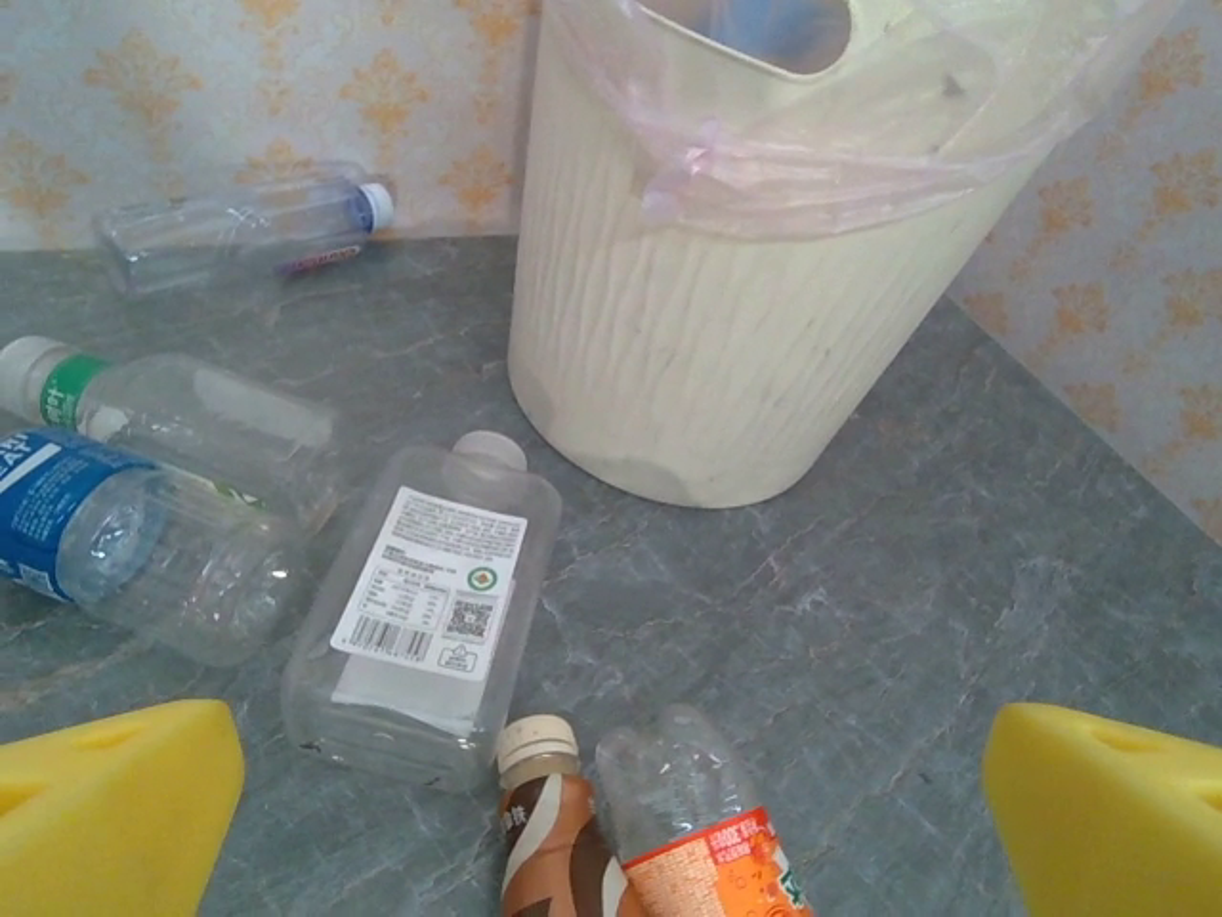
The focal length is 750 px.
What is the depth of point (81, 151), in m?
0.455
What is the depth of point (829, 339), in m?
0.347
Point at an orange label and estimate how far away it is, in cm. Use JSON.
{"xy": [728, 870], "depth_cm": 25.7}
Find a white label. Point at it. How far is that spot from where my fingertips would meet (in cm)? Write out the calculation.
Where the fingertips would meet: pixel (611, 738), depth ≈ 9.4 cm
White label: pixel (430, 597), depth ≈ 30.7 cm
Ahead = object depth - fingertip depth = 30.7 - 9.4 = 21.3 cm
Right of the fingertips ≈ -7.1 cm
Down from the fingertips ≈ 2.1 cm
Straight-line distance = √(ahead² + right² + down²) = √(21.3² + (-7.1)² + 2.1²) = 22.6 cm
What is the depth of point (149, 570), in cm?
28.1
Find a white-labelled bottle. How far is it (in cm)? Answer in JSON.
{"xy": [401, 673], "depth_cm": 28.1}
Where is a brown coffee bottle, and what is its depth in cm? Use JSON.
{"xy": [562, 874], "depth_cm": 25.2}
